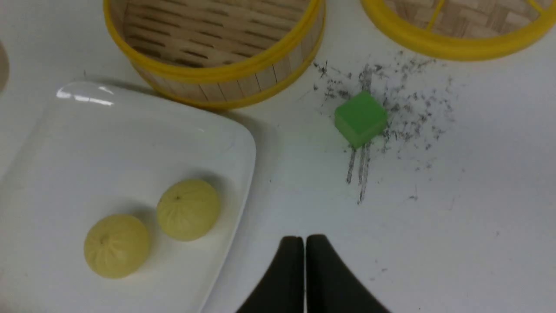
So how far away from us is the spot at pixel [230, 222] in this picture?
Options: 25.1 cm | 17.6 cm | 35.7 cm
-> 35.7 cm
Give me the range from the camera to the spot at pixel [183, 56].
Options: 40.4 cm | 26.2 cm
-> 40.4 cm
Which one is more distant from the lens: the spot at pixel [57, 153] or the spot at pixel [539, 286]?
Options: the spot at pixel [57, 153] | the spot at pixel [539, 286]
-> the spot at pixel [57, 153]
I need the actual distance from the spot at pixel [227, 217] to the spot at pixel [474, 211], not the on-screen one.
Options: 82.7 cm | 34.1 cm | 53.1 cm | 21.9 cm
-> 21.9 cm
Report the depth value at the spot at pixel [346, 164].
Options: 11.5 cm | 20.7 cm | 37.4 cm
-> 37.4 cm
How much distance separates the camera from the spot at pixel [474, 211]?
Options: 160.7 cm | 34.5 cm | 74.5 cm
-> 34.5 cm
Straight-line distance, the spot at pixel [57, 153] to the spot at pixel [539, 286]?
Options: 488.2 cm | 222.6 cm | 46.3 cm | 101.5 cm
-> 46.3 cm
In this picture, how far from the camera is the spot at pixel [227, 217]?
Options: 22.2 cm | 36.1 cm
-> 36.1 cm
